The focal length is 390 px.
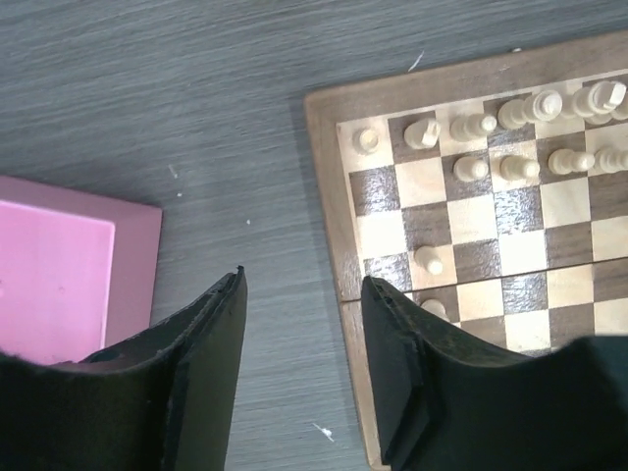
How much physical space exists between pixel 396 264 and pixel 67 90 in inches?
10.56

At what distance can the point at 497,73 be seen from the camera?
0.239 metres

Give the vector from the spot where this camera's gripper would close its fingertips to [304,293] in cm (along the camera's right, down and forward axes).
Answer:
(-0.5, 2.5, 15.0)

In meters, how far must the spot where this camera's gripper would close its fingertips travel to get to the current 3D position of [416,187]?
0.136

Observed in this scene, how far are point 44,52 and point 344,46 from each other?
21.5 centimetres

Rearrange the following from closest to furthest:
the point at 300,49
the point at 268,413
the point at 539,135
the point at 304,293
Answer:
1. the point at 539,135
2. the point at 300,49
3. the point at 304,293
4. the point at 268,413

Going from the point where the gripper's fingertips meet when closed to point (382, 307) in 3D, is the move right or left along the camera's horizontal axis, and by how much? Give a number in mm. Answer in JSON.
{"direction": "right", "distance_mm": 22}

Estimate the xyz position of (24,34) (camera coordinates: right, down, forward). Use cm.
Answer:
(-20.7, -14.4, 27.2)

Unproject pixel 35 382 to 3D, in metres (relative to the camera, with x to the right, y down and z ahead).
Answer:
(-0.028, 0.014, 0.038)

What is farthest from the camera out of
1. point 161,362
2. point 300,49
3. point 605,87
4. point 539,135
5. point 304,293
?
point 304,293

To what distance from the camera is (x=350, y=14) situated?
25.9 cm

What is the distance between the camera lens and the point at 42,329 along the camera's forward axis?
0.312 metres

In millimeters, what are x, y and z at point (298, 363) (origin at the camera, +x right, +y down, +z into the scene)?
(-13, 102, 311)

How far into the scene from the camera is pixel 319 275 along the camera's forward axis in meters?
0.295

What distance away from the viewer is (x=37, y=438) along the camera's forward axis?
0.126 ft

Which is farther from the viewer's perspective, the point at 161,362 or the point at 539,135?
the point at 539,135

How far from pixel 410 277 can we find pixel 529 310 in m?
0.087

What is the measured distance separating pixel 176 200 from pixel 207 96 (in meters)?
0.080

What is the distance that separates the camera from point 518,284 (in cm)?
26.3

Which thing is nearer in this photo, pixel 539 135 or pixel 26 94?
pixel 539 135

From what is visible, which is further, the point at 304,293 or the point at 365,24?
the point at 304,293

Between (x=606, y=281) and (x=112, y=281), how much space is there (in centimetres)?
32.2

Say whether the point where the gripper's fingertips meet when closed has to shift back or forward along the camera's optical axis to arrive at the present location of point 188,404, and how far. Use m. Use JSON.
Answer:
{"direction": "back", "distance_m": 0.074}

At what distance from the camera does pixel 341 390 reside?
0.313 meters

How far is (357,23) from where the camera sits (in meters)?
0.260

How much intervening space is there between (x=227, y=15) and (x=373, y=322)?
9.51 inches

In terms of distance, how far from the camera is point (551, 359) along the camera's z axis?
0.040 meters
